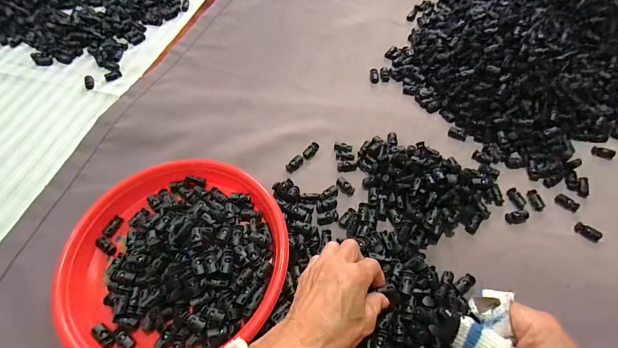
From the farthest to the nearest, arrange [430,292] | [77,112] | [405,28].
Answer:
[405,28] > [77,112] > [430,292]

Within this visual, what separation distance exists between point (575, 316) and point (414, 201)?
0.224m

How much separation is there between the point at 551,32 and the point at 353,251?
1.794 ft

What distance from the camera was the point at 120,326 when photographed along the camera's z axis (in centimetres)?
35.1

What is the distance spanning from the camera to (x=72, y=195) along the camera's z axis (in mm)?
450

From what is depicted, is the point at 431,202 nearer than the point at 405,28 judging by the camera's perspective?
Yes

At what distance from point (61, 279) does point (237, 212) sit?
205 mm

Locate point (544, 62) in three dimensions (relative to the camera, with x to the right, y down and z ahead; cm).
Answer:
(35.1, -16.7, 48.8)

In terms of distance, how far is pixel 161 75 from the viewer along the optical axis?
56.5cm

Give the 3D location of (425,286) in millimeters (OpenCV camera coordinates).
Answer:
(125, 121, 349)

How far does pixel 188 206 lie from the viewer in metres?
0.423

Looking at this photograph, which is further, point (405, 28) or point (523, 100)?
point (405, 28)

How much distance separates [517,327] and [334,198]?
0.807ft

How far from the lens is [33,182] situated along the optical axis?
462mm

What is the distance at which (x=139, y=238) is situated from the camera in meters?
0.400

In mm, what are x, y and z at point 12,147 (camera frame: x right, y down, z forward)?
(-451, -40, 497)

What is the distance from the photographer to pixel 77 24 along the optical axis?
0.603 metres

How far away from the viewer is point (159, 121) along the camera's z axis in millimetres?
515

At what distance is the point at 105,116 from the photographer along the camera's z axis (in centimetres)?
50.8

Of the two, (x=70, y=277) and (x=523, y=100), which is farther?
(x=523, y=100)

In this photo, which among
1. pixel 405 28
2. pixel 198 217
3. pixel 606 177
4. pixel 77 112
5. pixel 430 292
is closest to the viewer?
pixel 430 292

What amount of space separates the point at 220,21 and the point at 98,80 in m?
0.253

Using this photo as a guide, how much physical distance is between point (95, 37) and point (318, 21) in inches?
16.60
